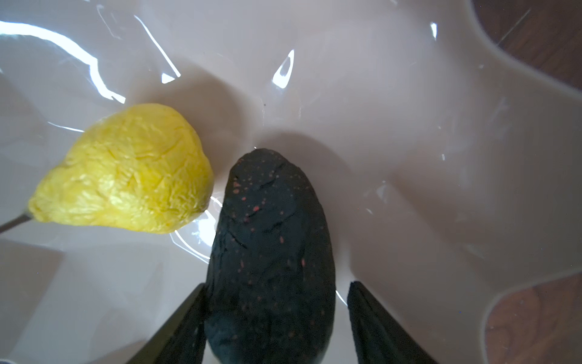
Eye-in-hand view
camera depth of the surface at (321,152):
94 mm
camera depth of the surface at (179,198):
82 mm
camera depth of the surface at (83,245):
119 mm
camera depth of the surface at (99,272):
123 mm
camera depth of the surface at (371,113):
84 mm
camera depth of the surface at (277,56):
81 mm
